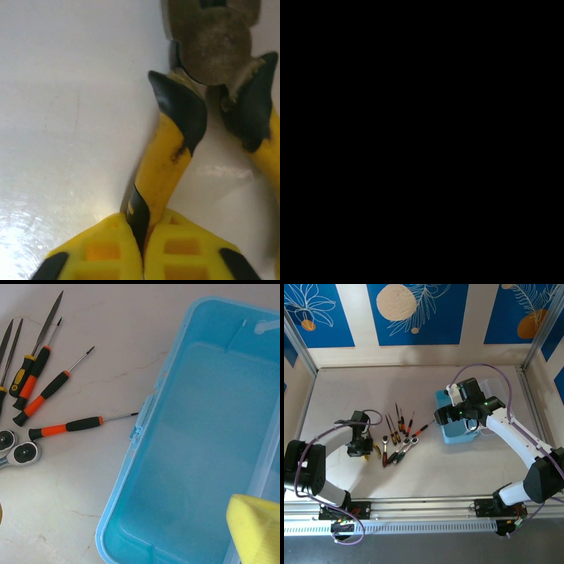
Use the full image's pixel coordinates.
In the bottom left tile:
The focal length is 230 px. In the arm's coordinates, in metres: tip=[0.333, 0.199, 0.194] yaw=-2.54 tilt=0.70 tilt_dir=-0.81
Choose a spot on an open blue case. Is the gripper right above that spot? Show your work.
Open blue case: pixel (217, 430)
Spot straight below the gripper: (134, 486)
Gap right in the picture ≈ 0.095 m
Gap up in the picture ≈ 0.063 m
Picture right, in the arm's axes = (cos(yaw), sin(yaw)) = (cos(-2.54), sin(-2.54)) = (-0.824, -0.566)
Picture up, in the arm's axes = (-sin(yaw), cos(yaw)) = (0.566, -0.824)
Move = gap right * picture right + gap up * picture up = 0.095 * (-0.824, -0.566) + 0.063 * (0.566, -0.824) = (-0.043, -0.106) m
Target = tip + move = (0.333, 0.199) + (-0.043, -0.106) = (0.290, 0.093) m
Length of the move = sqrt((-0.043)^2 + (-0.106)^2) = 0.114 m
Lined up (within 0.02 m)? 0.114 >= 0.02, so no
